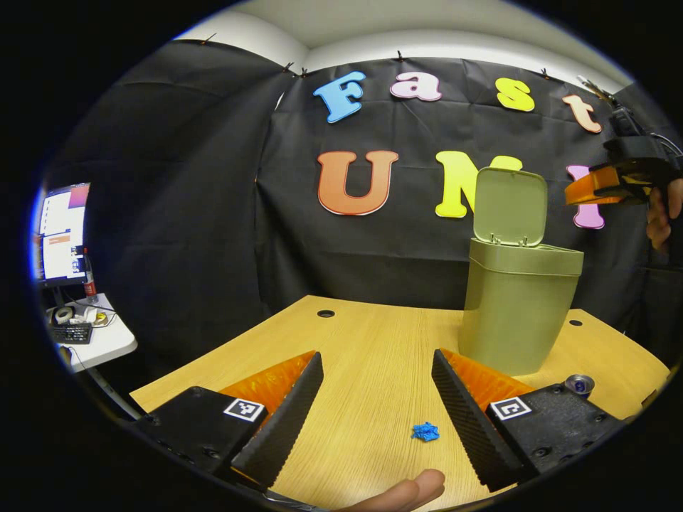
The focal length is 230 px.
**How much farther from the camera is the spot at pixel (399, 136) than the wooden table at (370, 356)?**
32.5 centimetres

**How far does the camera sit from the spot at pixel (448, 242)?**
71.4 centimetres

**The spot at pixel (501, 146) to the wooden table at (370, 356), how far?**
90.3 centimetres

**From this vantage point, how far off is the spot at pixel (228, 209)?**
73.8 centimetres

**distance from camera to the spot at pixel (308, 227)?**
83.3 centimetres

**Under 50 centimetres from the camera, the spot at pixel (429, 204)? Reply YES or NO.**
NO

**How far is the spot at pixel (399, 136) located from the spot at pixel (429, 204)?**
33.2 centimetres

